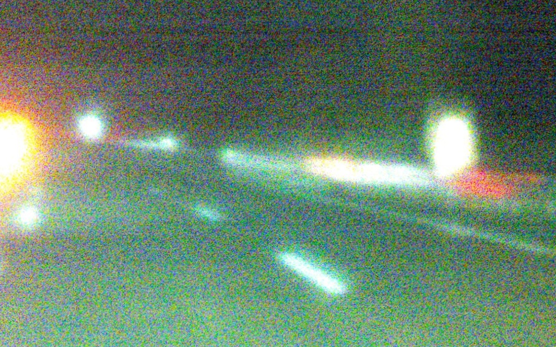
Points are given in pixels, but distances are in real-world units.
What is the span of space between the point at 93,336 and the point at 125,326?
76 cm

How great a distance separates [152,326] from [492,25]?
42947 mm

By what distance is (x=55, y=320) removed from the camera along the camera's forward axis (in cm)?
1613

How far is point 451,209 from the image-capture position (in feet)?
139

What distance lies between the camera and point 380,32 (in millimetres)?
60364

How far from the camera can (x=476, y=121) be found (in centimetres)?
4236

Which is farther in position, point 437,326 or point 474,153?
point 474,153

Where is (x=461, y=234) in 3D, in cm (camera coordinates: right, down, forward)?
(408, 135, 4252)

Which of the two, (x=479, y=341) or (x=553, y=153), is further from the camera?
(x=553, y=153)

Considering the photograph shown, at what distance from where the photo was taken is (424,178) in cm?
4244

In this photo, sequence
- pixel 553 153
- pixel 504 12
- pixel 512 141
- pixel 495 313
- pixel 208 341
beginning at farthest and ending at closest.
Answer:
pixel 504 12
pixel 553 153
pixel 512 141
pixel 495 313
pixel 208 341

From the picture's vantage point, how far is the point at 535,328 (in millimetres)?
15811

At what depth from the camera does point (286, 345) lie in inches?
572

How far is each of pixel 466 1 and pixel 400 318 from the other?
42.0 metres

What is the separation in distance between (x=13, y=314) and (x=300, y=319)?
8.24 feet

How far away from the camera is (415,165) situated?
42.5 meters

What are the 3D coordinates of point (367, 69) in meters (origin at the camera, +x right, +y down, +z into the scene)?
(2.86, -3.31, 60.93)

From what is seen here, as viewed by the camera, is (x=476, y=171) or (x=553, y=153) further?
(x=553, y=153)

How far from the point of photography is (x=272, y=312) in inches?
650

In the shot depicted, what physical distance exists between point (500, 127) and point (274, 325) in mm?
26457

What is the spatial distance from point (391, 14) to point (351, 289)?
1627 inches

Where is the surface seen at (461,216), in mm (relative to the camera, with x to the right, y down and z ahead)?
(4069, 953, 42319)

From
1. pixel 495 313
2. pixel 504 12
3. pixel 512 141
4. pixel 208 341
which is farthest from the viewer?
pixel 504 12
